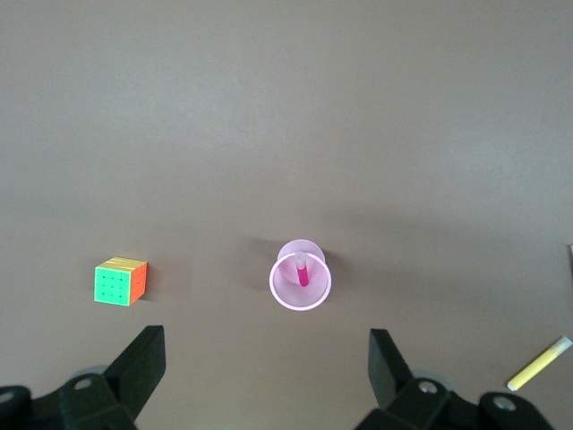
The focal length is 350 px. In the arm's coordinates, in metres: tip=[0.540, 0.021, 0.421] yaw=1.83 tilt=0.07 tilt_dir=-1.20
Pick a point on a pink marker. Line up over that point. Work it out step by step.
Pink marker: at (299, 255)
Spot straight below the gripper: (300, 231)
Gap right in the image ≈ 0.001 m
Gap up in the image ≈ -0.023 m
Image right, in the arm's axes = (cos(yaw), sin(yaw)) = (cos(1.83), sin(1.83)) = (-0.256, 0.967)
Image up, in the arm's axes = (-sin(yaw), cos(yaw)) = (-0.967, -0.256)
Move = gap right * image right + gap up * image up = 0.001 * (-0.256, 0.967) + (-0.023) * (-0.967, -0.256) = (0.022, 0.007) m
Goal = tip + move = (0.540, 0.021) + (0.022, 0.007) = (0.562, 0.028) m
Length of the move = sqrt(0.022^2 + 0.007^2) = 0.023 m
Lined up to begin with (within 0.02 m)? 0.023 >= 0.02, so no
